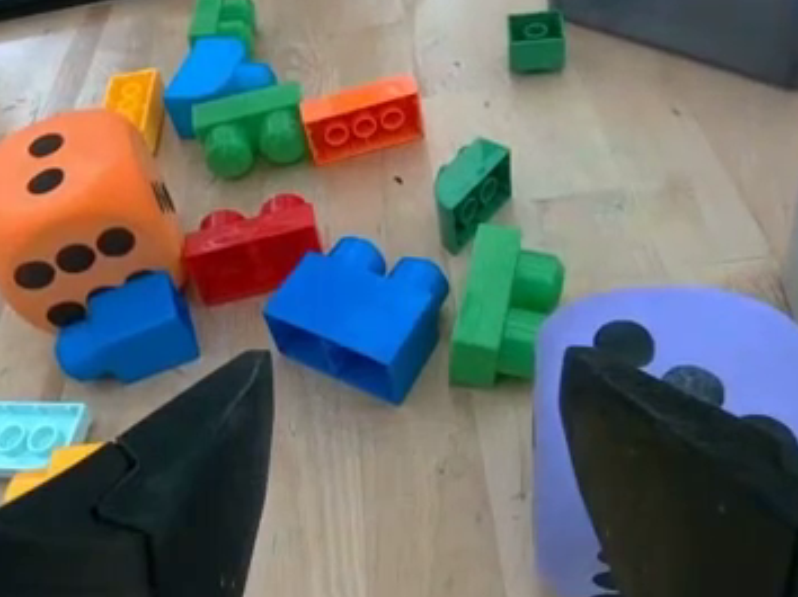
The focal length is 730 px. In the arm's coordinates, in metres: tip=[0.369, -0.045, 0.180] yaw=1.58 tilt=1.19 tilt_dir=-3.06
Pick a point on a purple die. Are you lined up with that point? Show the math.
Purple die: at (763, 359)
Going straight down, the gripper lands: below the picture
Error right in the picture ≈ 0.092 m
Error up in the picture ≈ 0.061 m
Picture right, in the arm's axes = (cos(yaw), sin(yaw)) = (cos(1.58), sin(1.58)) = (-0.009, 1.000)
Picture up, in the arm's axes = (-sin(yaw), cos(yaw)) = (-1.000, -0.009)
Move = error right · picture right + error up · picture up = 0.092 · (-0.009, 1.000) + 0.061 · (-1.000, -0.009) = (-0.062, 0.091) m
New position = tip + move = (0.369, -0.045) + (-0.062, 0.091) = (0.307, 0.046) m
Distance to move = √((-0.062)² + 0.091²) = 0.110 m
Lined up (within 0.02 m)? 0.110 ≥ 0.02, so no
